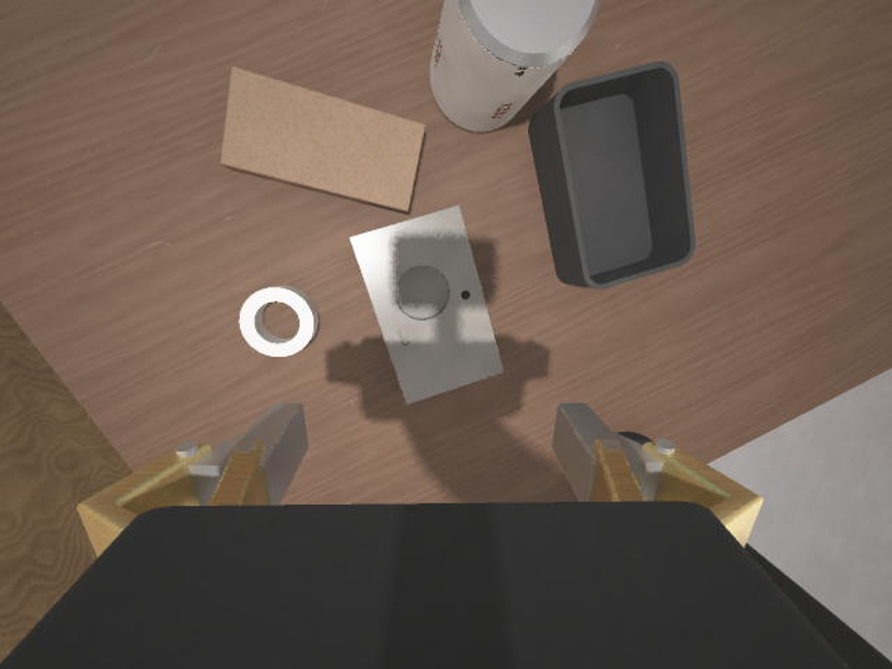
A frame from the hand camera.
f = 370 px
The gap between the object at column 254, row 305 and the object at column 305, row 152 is 7.4 cm.
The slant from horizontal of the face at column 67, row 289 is 0 deg.
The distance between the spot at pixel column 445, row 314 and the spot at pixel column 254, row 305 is 13.9 cm.
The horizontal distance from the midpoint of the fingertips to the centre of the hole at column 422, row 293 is 3.2 cm.
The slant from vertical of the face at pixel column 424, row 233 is 90 deg.
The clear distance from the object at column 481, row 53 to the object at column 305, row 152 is 2.0 cm.
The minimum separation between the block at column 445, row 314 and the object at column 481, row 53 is 5.9 cm.
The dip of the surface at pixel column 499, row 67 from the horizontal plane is 90 deg.
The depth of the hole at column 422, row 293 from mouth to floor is 1.0 cm.
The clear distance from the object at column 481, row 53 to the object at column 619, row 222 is 1.3 cm.
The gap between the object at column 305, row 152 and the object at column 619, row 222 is 8.3 cm.
